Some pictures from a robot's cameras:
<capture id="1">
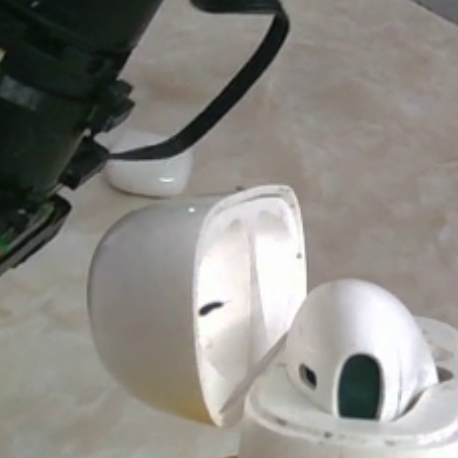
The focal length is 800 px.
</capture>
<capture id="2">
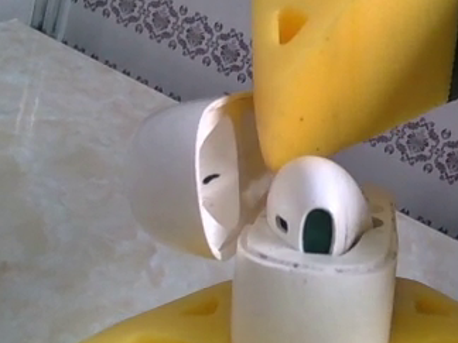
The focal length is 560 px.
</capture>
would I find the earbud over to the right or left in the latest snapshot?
right
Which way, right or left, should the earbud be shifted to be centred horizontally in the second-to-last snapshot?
left
